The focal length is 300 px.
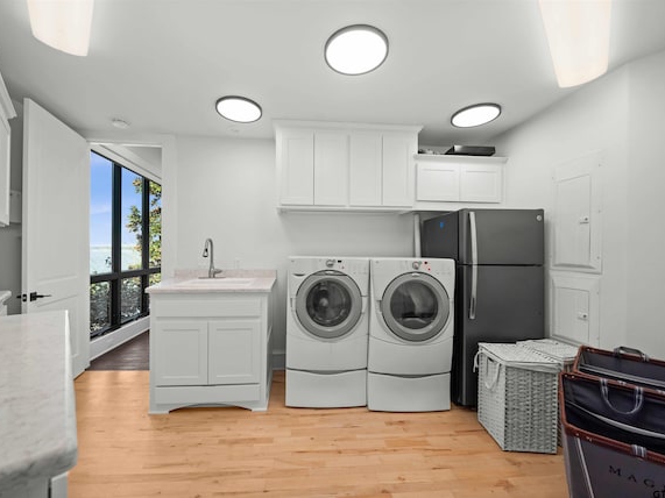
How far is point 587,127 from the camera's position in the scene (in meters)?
2.14

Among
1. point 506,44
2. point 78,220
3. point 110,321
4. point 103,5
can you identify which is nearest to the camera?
point 103,5

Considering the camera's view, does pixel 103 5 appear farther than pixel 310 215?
No

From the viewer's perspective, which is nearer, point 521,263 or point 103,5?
point 103,5

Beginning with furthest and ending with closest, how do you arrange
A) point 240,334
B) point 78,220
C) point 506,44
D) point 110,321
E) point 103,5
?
point 110,321, point 78,220, point 240,334, point 506,44, point 103,5

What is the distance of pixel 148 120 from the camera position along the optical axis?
2563 mm

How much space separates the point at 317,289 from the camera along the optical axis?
2317 mm

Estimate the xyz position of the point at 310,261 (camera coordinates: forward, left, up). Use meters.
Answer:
(2.28, 0.18, -0.09)

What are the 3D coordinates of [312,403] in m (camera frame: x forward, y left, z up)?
(2.27, 0.16, -1.16)

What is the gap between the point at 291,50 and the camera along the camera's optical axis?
1.71 meters

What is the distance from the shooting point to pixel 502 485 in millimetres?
1603

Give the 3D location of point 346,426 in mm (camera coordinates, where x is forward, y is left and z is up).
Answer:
(2067, -88, -1211)

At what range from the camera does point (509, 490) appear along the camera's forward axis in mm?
1577

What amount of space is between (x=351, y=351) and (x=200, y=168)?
2.25 meters

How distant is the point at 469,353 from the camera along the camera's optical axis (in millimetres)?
2289

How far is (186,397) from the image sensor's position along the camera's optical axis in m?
2.12

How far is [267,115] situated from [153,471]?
2.52 m

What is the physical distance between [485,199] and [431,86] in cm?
125

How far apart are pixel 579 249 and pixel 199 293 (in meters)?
2.67

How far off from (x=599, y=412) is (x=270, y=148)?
2972mm

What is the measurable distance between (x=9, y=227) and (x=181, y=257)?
1.23 metres

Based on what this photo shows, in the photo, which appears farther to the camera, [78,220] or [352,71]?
[78,220]

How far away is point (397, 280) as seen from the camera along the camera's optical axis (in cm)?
229
